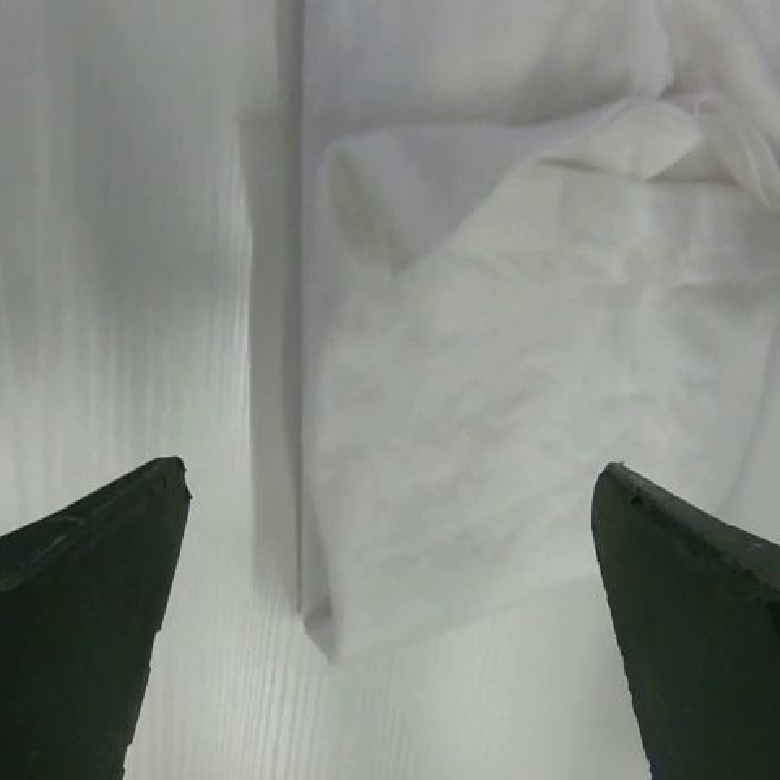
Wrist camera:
Side offset from my fingertips to the white cloth at pixel (550, 264), in centimetres? Answer in JSON. Count right as positive.
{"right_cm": 5.9}
How far is the white cloth at pixel (550, 264) beyond where the jaws currently end, along the gripper axis, in centimetres? Answer in JSON.
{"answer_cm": 11.4}
